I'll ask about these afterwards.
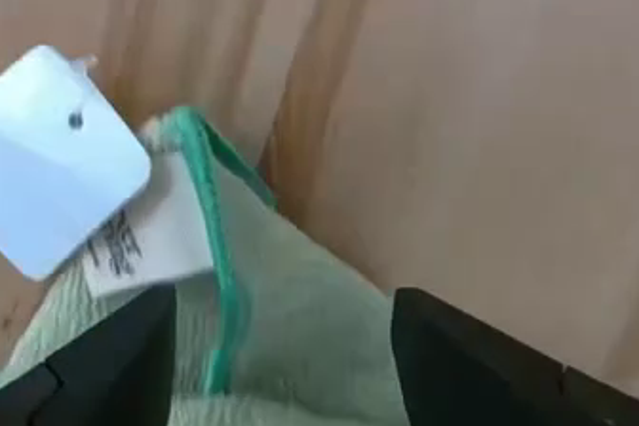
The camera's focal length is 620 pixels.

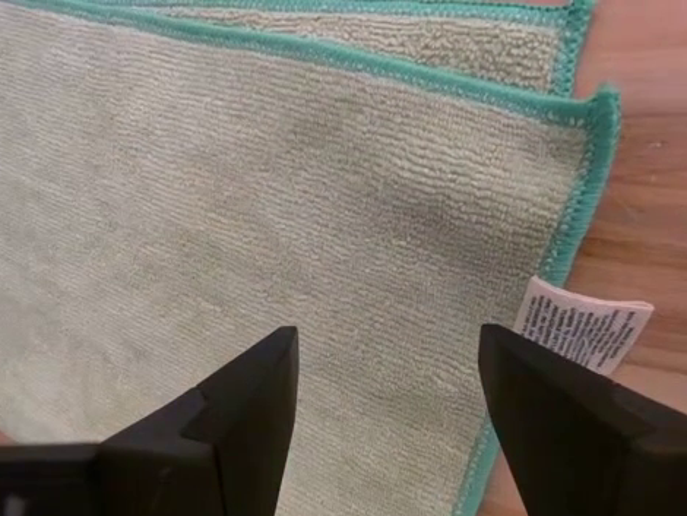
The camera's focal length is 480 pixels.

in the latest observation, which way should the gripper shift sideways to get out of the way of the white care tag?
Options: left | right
left
